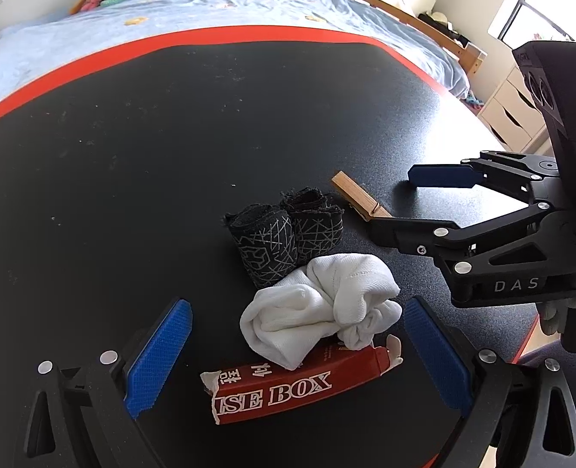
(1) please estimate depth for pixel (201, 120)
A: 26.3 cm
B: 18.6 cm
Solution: B: 18.6 cm
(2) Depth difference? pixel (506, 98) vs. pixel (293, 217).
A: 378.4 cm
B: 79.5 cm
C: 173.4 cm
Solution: B: 79.5 cm
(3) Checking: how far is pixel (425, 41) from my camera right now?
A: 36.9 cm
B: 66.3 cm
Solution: B: 66.3 cm
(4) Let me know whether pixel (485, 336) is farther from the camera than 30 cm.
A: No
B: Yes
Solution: A: No
